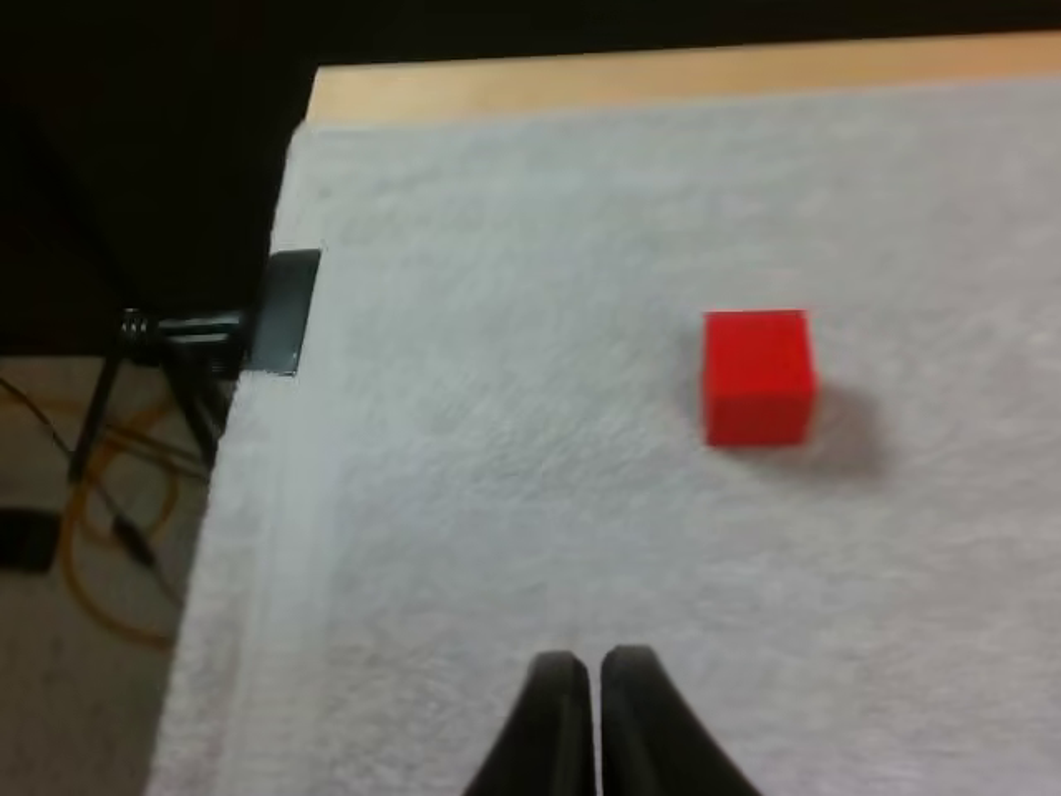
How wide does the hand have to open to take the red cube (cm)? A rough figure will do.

4 centimeters.

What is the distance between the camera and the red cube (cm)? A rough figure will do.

36 centimeters.

